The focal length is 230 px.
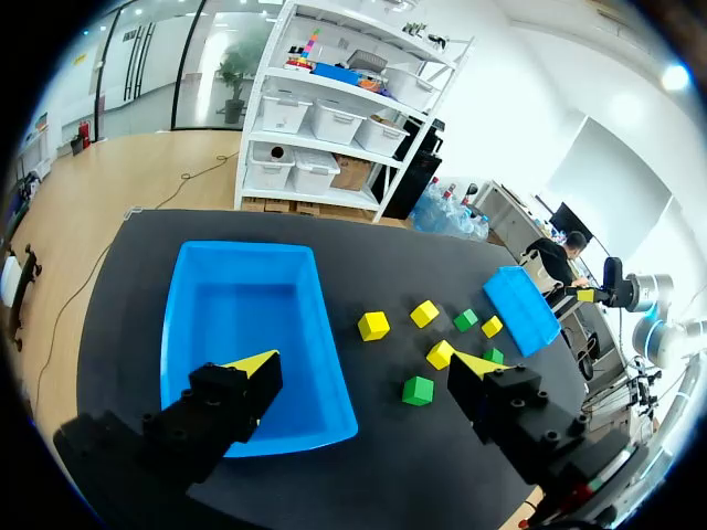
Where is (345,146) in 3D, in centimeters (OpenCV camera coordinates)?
(-12.1, -78.2, 132.0)

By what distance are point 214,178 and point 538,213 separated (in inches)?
148.10

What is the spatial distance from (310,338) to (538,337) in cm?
47.7

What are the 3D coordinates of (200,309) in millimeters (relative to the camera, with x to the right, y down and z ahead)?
(-208, 50, 240)

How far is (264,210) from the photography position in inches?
59.21

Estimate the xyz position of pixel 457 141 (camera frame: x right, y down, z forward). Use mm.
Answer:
(1015, -1394, 2107)

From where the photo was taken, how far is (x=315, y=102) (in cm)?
119.3

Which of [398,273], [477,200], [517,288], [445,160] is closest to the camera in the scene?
[398,273]

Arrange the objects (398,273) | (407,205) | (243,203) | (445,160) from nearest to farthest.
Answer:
(398,273) → (243,203) → (407,205) → (445,160)

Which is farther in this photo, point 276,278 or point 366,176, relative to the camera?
point 366,176

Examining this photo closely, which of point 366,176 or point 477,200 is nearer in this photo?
point 366,176

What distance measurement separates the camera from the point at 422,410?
0.274m

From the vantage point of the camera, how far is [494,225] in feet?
9.701

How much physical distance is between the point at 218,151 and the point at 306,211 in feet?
4.292

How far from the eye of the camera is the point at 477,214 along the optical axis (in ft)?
6.465

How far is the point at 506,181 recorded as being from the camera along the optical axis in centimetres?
268.4

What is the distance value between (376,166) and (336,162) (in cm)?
49.4

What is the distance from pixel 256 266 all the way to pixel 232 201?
1.495 m

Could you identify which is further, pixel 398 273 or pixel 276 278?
pixel 398 273

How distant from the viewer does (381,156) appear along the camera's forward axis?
144.5 cm

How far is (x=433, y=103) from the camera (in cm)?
125.8

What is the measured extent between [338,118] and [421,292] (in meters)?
1.217

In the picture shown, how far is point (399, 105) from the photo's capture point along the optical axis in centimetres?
117.9
